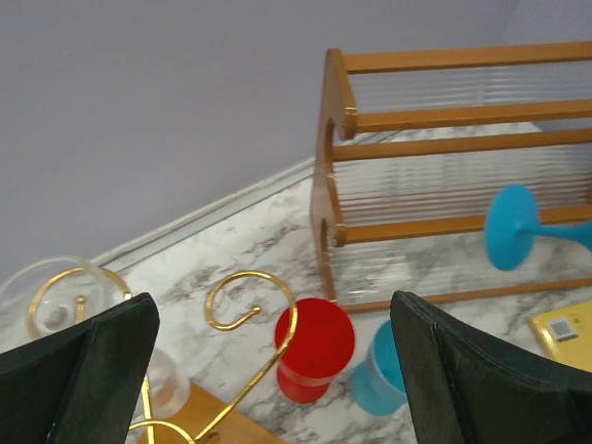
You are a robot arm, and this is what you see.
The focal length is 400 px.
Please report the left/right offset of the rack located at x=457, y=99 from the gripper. right by 7.1 in
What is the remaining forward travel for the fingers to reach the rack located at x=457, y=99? 11.9 in
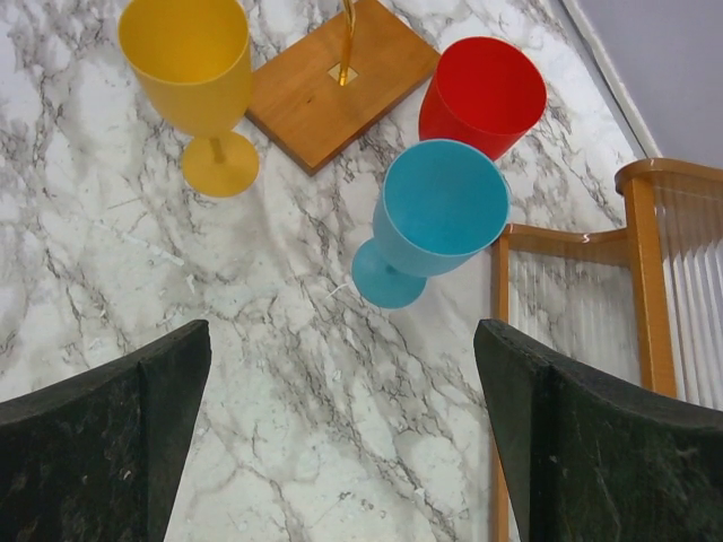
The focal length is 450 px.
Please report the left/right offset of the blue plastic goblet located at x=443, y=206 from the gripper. right by 2.8 in
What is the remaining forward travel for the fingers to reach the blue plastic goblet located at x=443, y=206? 6.8 in
